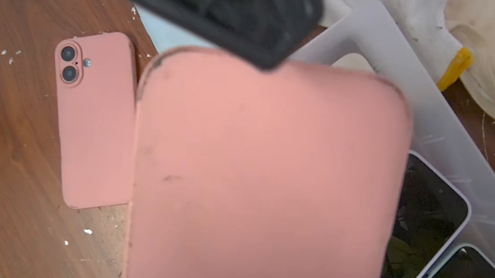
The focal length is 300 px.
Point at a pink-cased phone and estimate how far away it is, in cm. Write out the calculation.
Position in the image: (95, 61)
Endpoints: (92, 36), (103, 205)
Apparent span = sqrt((103 - 92)^2 + (205 - 36)^2) = 169 px
Real span: about 15.5 cm
Depth = focal length * real span / apparent span = 300 * 15.5 / 169 = 27.5 cm
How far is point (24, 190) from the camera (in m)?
0.29
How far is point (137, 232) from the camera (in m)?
0.09
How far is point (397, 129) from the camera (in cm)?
8.2
